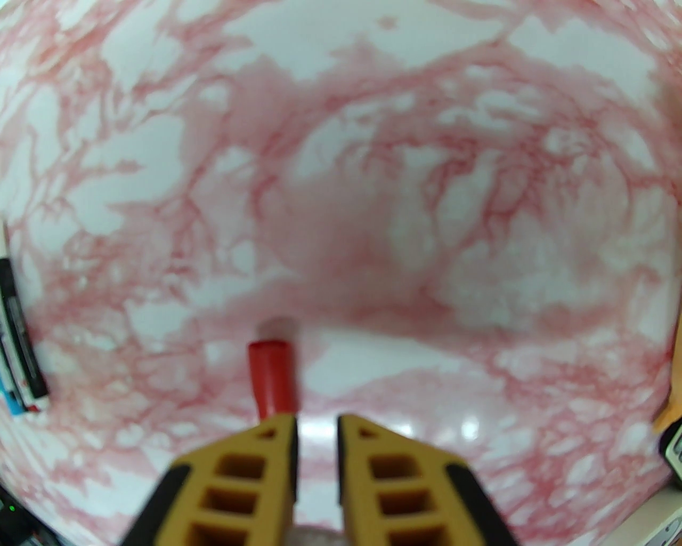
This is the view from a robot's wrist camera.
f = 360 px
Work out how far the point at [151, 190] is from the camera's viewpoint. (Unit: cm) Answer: ~15.5 cm
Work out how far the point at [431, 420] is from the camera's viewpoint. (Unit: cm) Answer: ~13.7 cm
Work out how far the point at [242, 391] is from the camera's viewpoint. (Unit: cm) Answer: ~15.2 cm
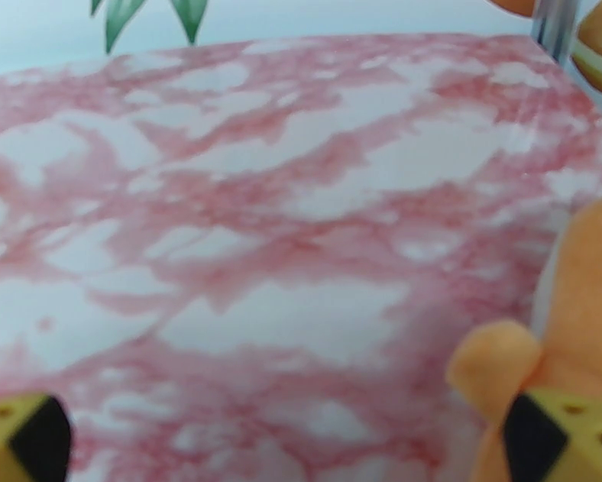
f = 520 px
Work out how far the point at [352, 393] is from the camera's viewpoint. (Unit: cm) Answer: ~20.2 cm
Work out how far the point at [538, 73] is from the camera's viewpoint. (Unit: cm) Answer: ~37.7 cm
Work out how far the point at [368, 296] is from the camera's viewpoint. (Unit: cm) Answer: ~23.4 cm
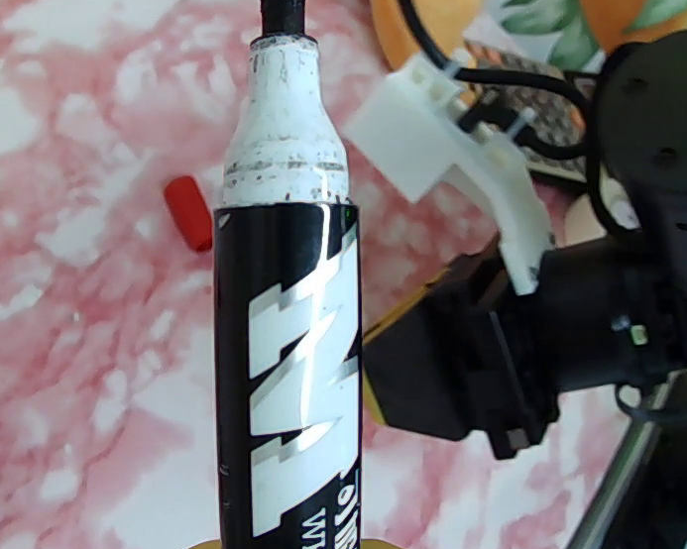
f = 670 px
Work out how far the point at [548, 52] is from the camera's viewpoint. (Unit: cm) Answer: ~66.7 cm
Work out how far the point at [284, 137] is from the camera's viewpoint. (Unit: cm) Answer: ~6.5 cm
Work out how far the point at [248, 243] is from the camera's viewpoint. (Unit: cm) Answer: ~6.4 cm
